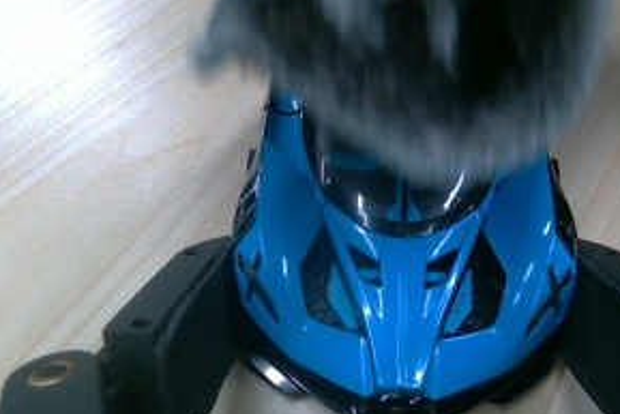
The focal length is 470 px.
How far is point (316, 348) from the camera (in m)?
0.077
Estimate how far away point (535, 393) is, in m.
0.100
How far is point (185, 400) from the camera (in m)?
0.067
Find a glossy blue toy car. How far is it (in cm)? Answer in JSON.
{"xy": [404, 279], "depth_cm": 7.9}
